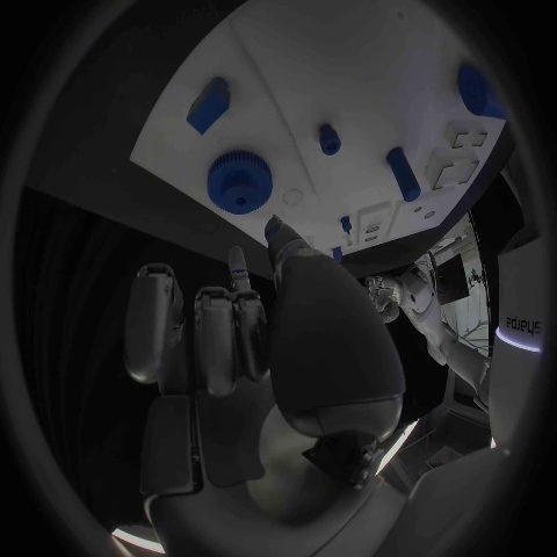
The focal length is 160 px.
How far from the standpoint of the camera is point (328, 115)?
0.078m

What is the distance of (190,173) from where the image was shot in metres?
0.117

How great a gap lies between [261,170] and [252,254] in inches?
7.36

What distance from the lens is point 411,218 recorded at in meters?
0.215

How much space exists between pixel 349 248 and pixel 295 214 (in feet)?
0.643

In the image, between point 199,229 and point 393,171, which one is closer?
point 393,171

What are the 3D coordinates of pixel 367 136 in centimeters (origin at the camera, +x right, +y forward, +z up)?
(7.1, 8.9, 8.7)

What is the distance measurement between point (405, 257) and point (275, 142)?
593 mm

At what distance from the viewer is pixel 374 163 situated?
0.362 feet

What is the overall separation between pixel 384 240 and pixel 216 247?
0.352m

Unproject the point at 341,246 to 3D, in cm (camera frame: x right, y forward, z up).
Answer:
(14.3, 31.5, 5.4)

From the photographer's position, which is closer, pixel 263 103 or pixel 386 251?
pixel 263 103

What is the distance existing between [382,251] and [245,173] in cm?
41.5

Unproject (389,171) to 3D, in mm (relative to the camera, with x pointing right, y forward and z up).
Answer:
(112, 115, 84)

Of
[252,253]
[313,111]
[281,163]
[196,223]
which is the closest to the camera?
[313,111]

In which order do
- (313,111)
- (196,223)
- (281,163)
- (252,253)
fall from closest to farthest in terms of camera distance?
(313,111), (281,163), (196,223), (252,253)

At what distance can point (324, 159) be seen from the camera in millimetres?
110

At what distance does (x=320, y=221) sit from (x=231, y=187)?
147 mm

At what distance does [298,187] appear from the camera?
157 millimetres

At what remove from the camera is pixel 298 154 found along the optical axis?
121 millimetres

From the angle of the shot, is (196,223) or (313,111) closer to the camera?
(313,111)

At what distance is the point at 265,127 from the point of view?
0.311 ft

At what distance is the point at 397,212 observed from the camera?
0.197 m
